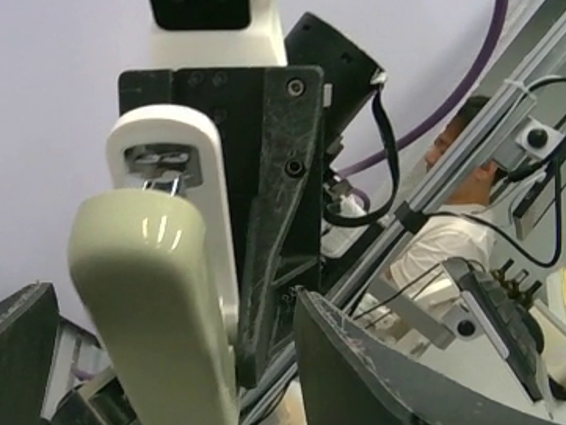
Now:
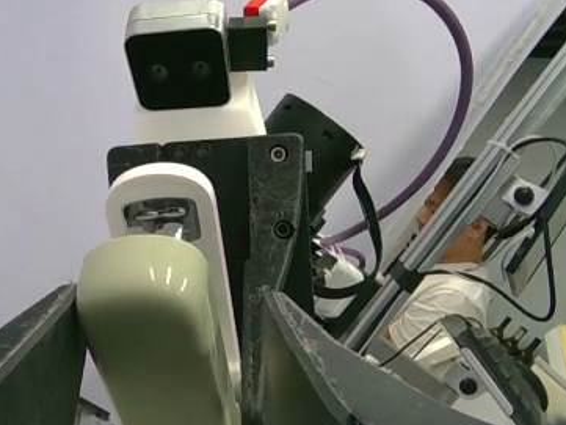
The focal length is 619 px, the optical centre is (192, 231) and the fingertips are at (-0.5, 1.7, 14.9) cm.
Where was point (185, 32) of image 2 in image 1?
out of view
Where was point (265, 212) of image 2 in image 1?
[277, 149]
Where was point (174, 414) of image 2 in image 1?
[160, 364]
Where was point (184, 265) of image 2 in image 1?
[178, 223]
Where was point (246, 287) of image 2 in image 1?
[251, 227]
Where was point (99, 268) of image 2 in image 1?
[90, 224]
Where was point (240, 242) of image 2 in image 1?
[249, 178]
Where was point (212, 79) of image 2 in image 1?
[232, 1]
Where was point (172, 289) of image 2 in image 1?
[163, 248]
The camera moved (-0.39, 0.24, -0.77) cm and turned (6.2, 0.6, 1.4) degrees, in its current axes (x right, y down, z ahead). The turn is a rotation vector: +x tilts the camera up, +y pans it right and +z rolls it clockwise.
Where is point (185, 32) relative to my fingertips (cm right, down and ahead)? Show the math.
Same point in image 1: out of view, so can't triangulate
Estimated depth ≈ 24.7 cm
Right of the camera = (x − centre x) × depth / focal length = (185 − 192) × 24.7 / 619 = -0.3 cm
Down from the camera = (y − centre y) × depth / focal length = (32 − 231) × 24.7 / 619 = -7.9 cm
Offset = (right, down, depth) − fingertips = (-0.3, -7.9, 24.7) − (-0.5, 1.7, 14.9) = (0.2, -9.6, 9.8) cm
Would the fingertips close on that exact spot? no
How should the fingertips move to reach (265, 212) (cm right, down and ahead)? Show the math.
Same point in image 1: (277, 149)
Lens distortion: small
Corrected for the turn = (277, 149) rotated by (-6.2, -0.6, -1.4) degrees = (269, 215)
Parallax in x = 269 − 265 = 4 px, too small to triangulate
Estimated depth ≈ 23.6 cm
Right of the camera = (x − centre x) × depth / focal length = (265 − 192) × 23.6 / 619 = 2.8 cm
Down from the camera = (y − centre y) × depth / focal length = (212 − 231) × 23.6 / 619 = -0.7 cm
Offset = (right, down, depth) − fingertips = (2.8, -0.7, 23.6) − (-0.5, 1.7, 14.9) = (3.3, -2.4, 8.7) cm
Would the fingertips close on that exact spot? no
